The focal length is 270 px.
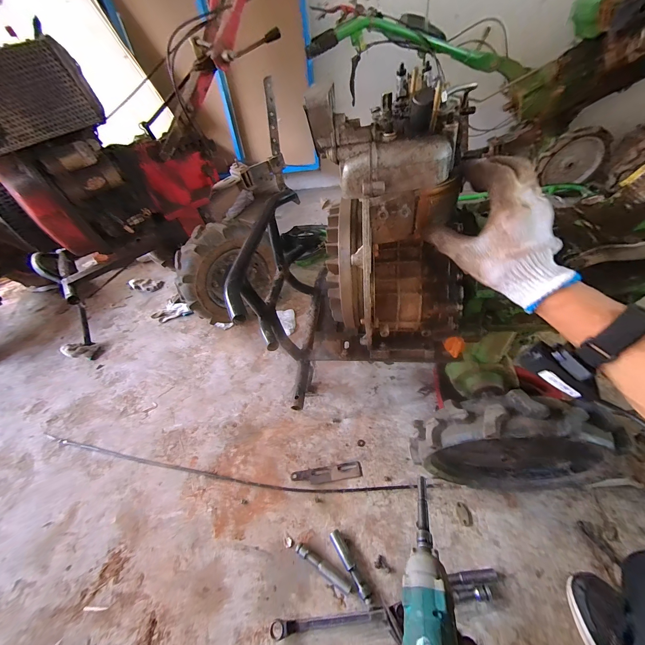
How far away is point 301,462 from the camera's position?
2.322ft

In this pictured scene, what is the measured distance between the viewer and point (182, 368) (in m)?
0.878

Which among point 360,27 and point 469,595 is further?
point 360,27

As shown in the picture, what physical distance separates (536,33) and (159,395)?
224.6 cm

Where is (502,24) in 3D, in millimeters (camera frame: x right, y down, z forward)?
(838, -1387, 1272)

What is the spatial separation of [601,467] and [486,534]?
10.44 inches

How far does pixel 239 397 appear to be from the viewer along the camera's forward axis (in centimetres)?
82.3

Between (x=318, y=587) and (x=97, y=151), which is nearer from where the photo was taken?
(x=318, y=587)

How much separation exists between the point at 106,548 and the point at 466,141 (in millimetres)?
2085

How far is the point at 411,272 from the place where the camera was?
40.0 centimetres

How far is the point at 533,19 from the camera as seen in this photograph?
4.197 feet

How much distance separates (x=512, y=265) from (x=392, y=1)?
1669 millimetres

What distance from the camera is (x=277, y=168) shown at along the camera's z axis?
1.085 m

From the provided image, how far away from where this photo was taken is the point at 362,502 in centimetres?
64.4

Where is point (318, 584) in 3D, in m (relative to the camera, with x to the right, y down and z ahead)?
(-0.009, 0.541, 0.564)

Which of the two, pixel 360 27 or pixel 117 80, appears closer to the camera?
pixel 360 27

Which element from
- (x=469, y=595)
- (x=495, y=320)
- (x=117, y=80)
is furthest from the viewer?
(x=117, y=80)

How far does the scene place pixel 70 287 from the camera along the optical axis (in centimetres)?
73.7

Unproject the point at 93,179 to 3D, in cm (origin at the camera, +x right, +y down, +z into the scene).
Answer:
(-57.9, -36.1, 69.0)

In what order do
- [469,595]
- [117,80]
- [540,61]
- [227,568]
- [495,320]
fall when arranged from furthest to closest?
[540,61], [117,80], [227,568], [469,595], [495,320]

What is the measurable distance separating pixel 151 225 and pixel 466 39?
5.565ft

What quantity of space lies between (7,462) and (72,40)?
5.249 ft

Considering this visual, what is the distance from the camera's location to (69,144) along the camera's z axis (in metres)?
0.628
